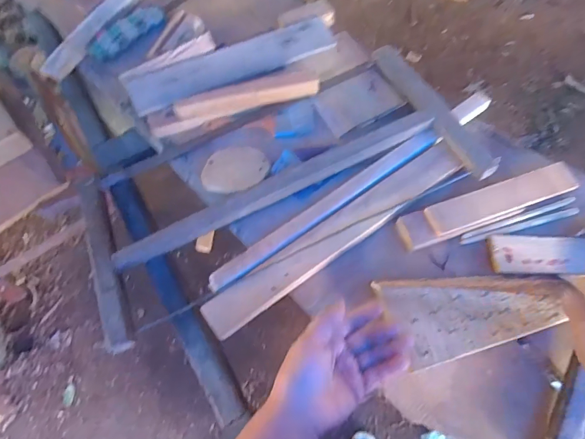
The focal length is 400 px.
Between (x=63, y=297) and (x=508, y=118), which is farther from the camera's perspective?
(x=508, y=118)

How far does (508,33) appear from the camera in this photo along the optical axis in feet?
5.352

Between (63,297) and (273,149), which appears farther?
(63,297)

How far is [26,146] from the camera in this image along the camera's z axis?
3.341 ft

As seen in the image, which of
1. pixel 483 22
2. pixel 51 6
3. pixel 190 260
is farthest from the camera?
pixel 483 22

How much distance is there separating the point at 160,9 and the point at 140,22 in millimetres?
56

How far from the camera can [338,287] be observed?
1.824ft

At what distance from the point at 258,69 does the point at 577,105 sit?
1.477 m

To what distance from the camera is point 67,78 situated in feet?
2.518

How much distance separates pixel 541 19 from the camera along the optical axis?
181.2 centimetres

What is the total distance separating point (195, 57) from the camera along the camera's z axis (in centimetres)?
70.3

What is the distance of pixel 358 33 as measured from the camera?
1731mm

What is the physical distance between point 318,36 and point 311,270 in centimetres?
44.6

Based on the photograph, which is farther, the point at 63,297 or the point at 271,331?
the point at 63,297

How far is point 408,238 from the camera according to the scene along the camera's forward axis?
22.35 inches

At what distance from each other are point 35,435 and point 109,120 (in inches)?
39.51

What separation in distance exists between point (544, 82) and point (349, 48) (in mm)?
1300

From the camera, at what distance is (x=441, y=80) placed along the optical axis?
1.607 metres

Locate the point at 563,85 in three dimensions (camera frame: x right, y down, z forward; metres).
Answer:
(1.092, -0.542, 1.595)

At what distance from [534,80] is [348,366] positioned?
169.9cm

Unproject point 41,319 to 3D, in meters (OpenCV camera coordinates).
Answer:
(-0.817, 0.327, 1.288)

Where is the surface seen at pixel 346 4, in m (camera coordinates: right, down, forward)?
(0.251, -1.004, 1.847)

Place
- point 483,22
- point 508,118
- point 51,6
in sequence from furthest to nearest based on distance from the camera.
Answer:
point 483,22
point 508,118
point 51,6
